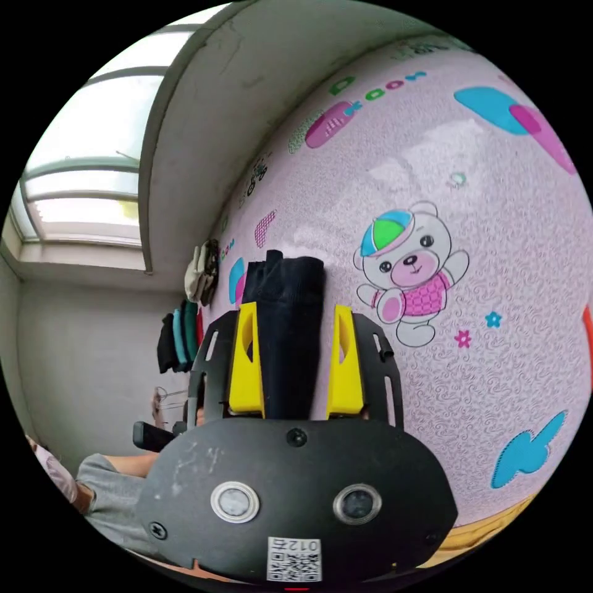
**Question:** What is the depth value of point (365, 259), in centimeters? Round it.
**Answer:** ~21 cm

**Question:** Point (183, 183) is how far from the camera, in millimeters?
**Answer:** ~627 mm

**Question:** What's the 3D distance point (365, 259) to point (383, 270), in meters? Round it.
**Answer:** ~0.03 m

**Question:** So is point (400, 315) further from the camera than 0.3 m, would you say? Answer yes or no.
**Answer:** No

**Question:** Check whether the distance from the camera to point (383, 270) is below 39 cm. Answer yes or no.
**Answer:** Yes

